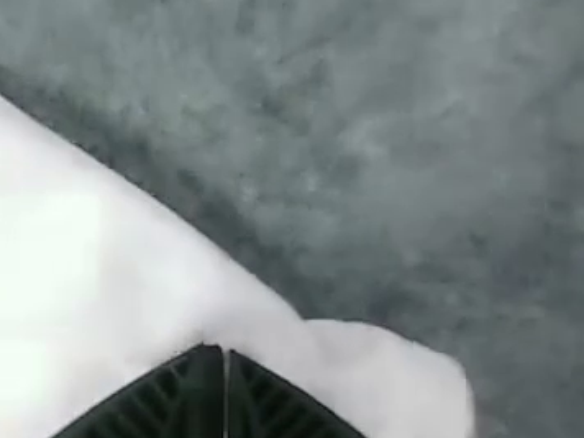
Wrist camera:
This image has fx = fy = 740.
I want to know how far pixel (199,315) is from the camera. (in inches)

5.0 in

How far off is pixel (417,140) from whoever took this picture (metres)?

0.137 m

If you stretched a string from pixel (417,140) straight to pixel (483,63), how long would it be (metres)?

0.018 m

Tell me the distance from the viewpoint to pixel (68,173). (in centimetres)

12.1 cm

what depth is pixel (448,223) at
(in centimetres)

14.1 cm

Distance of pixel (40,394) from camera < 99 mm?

no

